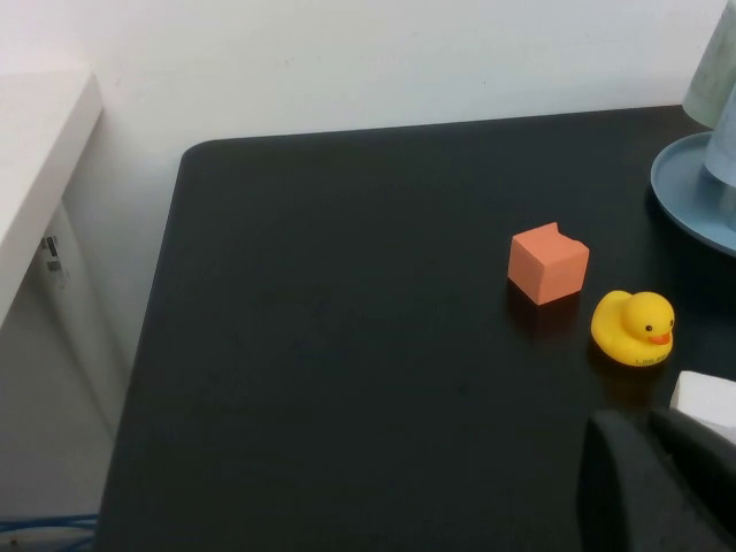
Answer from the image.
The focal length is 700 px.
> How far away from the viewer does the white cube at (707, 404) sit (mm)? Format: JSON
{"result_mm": 411}
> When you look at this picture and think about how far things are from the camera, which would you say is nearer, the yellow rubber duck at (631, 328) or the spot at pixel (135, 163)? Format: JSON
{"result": "yellow rubber duck at (631, 328)"}
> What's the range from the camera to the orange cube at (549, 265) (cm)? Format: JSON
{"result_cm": 48.6}
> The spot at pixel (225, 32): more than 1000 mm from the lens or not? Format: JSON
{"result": false}
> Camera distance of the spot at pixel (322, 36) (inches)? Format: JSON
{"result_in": 25.4}
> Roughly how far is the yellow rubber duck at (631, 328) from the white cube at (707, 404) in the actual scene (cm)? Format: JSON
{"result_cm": 6.5}
